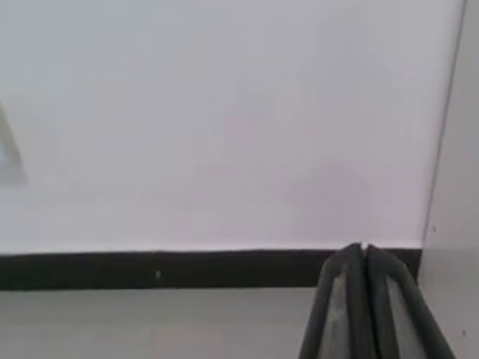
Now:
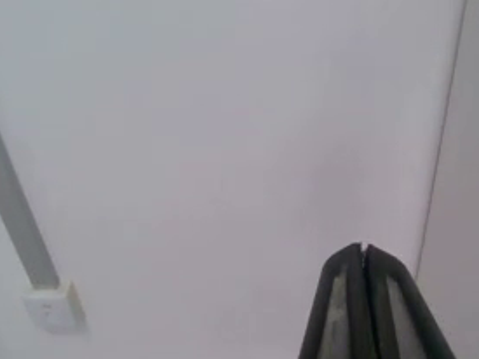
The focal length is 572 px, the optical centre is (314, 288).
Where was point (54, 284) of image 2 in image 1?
out of view
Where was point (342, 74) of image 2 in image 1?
out of view
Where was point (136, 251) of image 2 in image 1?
[79, 45]
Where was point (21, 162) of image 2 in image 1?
out of view
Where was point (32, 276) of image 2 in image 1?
out of view
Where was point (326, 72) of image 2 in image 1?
out of view
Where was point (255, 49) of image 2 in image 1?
out of view
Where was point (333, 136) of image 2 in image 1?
out of view
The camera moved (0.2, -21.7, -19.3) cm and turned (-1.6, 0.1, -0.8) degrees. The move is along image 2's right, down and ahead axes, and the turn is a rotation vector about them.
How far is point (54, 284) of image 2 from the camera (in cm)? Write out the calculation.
Match in image 1: out of view, so can't triangulate
Estimated depth ≈ 78.5 cm
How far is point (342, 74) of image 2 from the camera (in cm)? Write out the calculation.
Match in image 1: out of view, so can't triangulate
Estimated depth ≈ 61.9 cm
